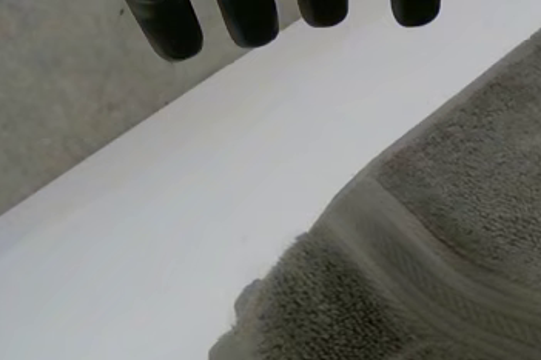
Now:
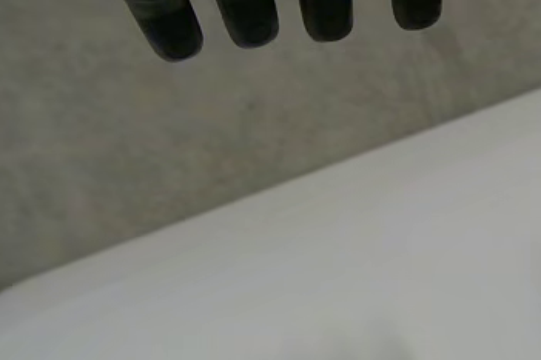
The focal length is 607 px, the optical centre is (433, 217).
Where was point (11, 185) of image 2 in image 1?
out of view
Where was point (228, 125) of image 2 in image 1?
[100, 40]
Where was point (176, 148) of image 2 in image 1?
[47, 80]
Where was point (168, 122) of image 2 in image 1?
[28, 51]
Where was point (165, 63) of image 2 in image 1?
out of view
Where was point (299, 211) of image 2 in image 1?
[211, 115]
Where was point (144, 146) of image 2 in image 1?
[8, 86]
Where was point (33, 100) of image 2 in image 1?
out of view
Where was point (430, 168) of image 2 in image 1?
[341, 36]
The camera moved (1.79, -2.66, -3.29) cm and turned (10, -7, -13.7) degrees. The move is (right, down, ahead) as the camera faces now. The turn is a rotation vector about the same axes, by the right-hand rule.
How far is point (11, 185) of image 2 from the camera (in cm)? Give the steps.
In image 1: out of view, so can't triangulate
Depth by eye ~ 65.1 cm
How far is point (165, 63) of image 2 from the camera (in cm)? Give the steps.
In image 1: out of view, so can't triangulate
Depth by eye ~ 66.1 cm
